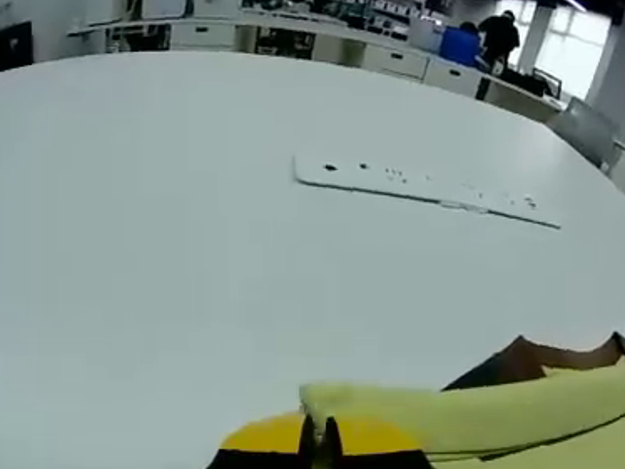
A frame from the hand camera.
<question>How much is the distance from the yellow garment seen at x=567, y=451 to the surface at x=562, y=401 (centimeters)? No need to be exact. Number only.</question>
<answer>3</answer>
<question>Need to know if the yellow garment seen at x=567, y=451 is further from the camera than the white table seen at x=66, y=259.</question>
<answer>No.</answer>
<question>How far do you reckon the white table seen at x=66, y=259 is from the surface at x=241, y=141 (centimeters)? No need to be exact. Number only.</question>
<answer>20</answer>
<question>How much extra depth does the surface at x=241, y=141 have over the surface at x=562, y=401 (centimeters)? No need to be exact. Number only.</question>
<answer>20</answer>
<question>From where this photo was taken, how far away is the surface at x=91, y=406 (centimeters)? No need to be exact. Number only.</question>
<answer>11</answer>
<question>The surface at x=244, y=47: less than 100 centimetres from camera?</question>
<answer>No.</answer>
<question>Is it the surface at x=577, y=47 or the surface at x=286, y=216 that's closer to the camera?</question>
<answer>surface at x=286, y=216</answer>
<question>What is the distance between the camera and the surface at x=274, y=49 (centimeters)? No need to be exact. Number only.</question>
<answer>416</answer>
